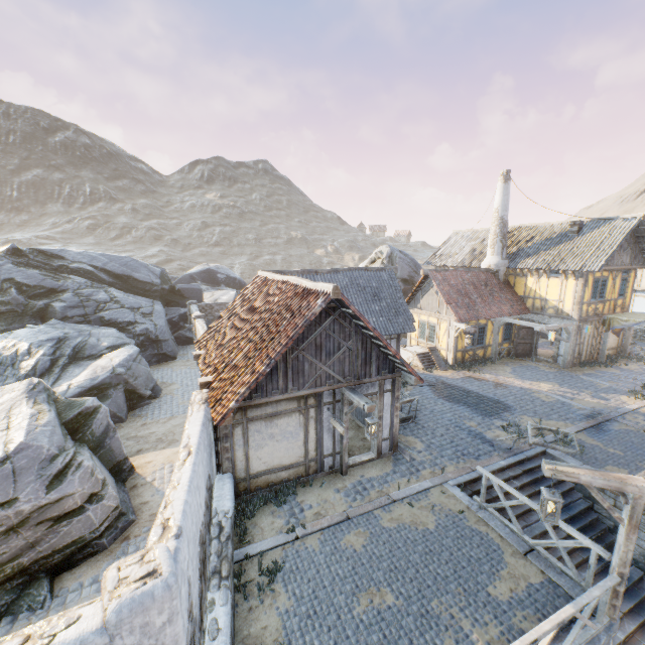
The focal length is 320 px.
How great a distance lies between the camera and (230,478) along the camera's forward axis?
862cm

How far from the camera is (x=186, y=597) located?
14.8ft

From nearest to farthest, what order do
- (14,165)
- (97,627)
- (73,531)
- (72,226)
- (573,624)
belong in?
1. (97,627)
2. (573,624)
3. (73,531)
4. (72,226)
5. (14,165)

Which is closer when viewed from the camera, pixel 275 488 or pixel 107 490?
pixel 107 490

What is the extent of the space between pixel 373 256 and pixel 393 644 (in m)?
26.1

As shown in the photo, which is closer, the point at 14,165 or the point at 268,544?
the point at 268,544

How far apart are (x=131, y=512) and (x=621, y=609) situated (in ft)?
43.3

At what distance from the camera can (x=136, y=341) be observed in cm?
1977

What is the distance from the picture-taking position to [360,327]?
9352 mm

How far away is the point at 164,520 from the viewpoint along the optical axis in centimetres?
473

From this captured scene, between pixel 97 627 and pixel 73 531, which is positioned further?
pixel 73 531

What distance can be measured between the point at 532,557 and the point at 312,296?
8.04m

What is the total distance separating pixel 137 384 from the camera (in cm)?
1459

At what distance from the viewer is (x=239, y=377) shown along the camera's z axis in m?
8.45

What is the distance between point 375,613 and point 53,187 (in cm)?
9770

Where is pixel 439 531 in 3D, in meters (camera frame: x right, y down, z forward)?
(2.96, 5.26, 8.12)

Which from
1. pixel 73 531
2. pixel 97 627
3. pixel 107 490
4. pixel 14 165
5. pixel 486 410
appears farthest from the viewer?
pixel 14 165

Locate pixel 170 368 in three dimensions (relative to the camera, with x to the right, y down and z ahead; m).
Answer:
(-9.28, 2.81, 19.73)

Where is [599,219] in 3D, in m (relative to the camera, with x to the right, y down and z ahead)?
(16.38, -6.12, 19.09)

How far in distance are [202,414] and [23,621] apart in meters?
4.75

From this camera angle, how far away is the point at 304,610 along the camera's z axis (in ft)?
20.8

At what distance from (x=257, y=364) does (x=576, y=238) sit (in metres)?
21.8

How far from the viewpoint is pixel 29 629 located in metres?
3.39
